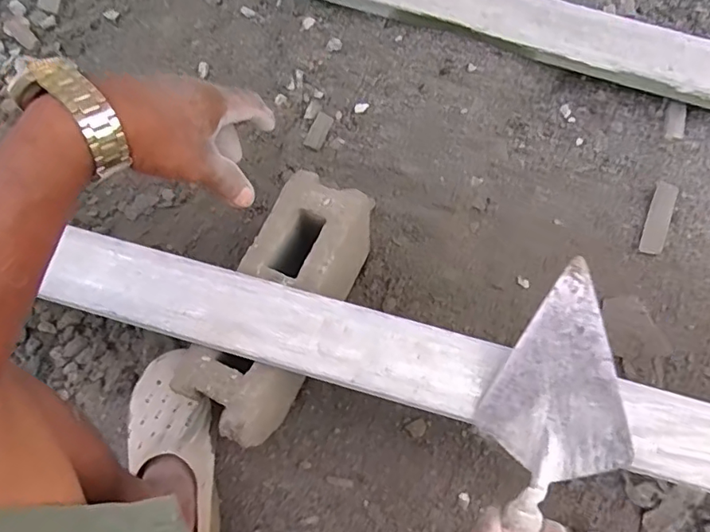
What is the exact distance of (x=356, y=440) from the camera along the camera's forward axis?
71.9 centimetres

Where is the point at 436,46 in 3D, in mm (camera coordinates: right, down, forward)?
(127, -341, 862)

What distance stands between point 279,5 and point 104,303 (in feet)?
2.017

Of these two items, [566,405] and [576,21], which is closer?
[566,405]

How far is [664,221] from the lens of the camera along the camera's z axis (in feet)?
2.563

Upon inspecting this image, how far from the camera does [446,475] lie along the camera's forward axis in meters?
0.702

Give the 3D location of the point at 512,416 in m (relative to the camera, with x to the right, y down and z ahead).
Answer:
(0.141, 0.136, 0.498)

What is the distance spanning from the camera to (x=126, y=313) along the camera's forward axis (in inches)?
21.87

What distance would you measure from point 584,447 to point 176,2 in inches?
36.66

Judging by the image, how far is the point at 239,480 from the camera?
2.325 ft

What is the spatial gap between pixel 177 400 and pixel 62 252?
0.246 m

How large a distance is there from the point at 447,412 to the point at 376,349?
89 mm

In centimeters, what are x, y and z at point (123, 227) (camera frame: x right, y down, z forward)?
(-35.5, -5.9, 85.1)

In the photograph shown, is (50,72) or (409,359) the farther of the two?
(409,359)

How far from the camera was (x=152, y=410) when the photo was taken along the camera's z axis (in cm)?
71.0

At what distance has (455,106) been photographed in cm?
84.0

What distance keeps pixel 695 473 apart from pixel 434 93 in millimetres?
599

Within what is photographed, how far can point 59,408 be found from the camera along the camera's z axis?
0.421m

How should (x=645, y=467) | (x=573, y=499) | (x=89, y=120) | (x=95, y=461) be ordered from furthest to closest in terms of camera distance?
(x=573, y=499) → (x=645, y=467) → (x=95, y=461) → (x=89, y=120)

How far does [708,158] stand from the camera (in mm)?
816

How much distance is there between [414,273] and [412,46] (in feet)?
1.186

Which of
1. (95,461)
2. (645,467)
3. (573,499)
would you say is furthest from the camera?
(573,499)

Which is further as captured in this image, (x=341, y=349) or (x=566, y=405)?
(x=341, y=349)
